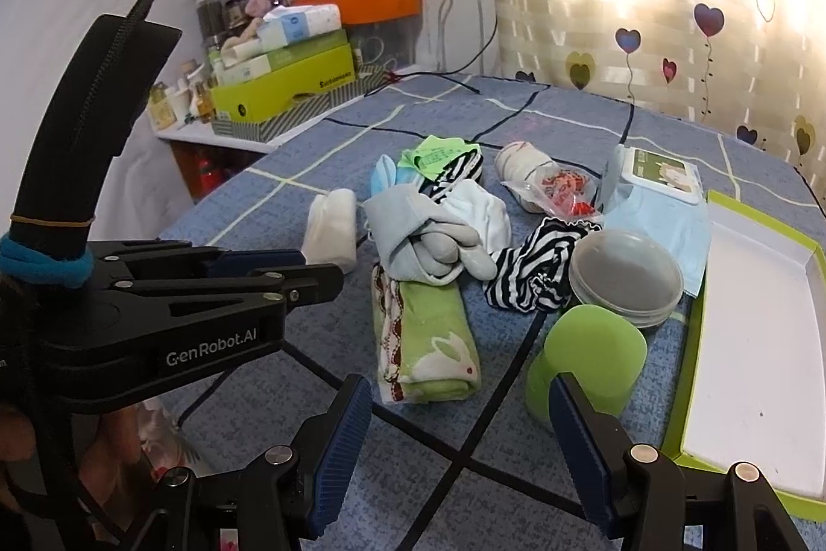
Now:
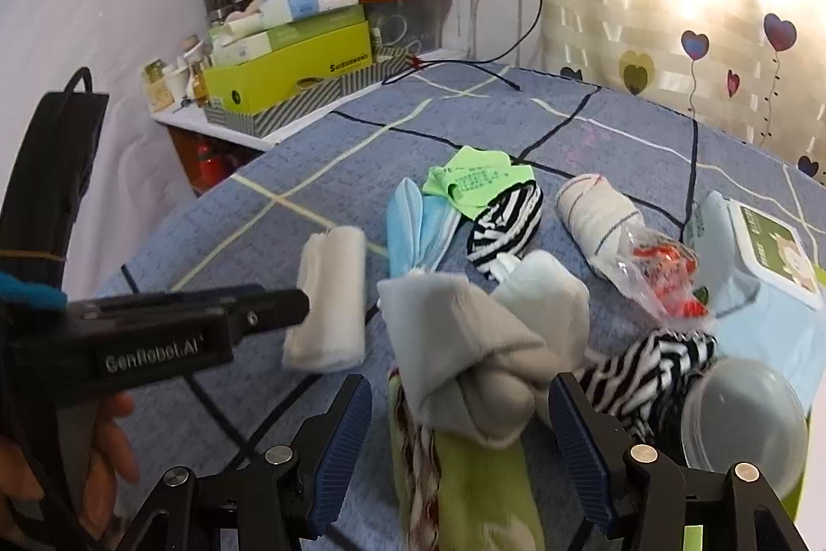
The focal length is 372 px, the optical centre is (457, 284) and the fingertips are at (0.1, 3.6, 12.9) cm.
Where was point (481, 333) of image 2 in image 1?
[424, 210]
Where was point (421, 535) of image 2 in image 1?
[388, 342]
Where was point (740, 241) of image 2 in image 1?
[624, 166]
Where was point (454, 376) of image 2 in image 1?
[407, 236]
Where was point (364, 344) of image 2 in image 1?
[355, 257]
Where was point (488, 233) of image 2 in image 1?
[441, 184]
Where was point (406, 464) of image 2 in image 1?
[380, 305]
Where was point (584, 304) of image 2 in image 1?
[501, 210]
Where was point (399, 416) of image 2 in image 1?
[377, 283]
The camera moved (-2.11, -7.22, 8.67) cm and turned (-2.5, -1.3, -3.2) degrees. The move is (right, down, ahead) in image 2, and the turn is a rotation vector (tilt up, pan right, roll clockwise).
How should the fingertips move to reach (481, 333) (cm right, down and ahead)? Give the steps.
In image 1: (424, 210)
Lens distortion: small
Without the rotation = (424, 210) rotated by (2.5, 1.3, 3.2) degrees = (437, 192)
Shift in y = 192 - 333 = -141 px
Pixels from centre = 192 - 284 = -92 px
Depth = (focal length * move down - pixels from centre * move ahead) / shift = (372 * (-7.22) - (-92) * 8.67) / (-141) = (-2685.84 - (-797.64)) / (-141) = -1888.2 / (-141) = 13.4 cm
Right of the camera = (x - centre x) * depth / focal length = (481 - 457) * 13.4 / 372 = 0.9 cm
Down from the camera = (y - centre y) * depth / focal length = (333 - 284) * 13.4 / 372 = 1.8 cm
From the fingertips = (right, down, depth) - fingertips = (0.9, 1.8, 13.4) - (0.1, 3.6, 12.9) = (0.8, -1.8, 0.5) cm
Between the fingers? maybe
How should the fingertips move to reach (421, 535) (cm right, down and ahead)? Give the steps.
In image 1: (388, 342)
Lens distortion: too large to triangulate
Depth by eye ≈ 11.5 cm
Right of the camera ≈ -1.3 cm
Down from the camera ≈ 9.3 cm
From the fingertips = (right, down, depth) - fingertips = (-1.3, 9.3, 11.5) - (0.1, 3.6, 12.9) = (-1.4, 5.7, -1.4) cm
Between the fingers? no
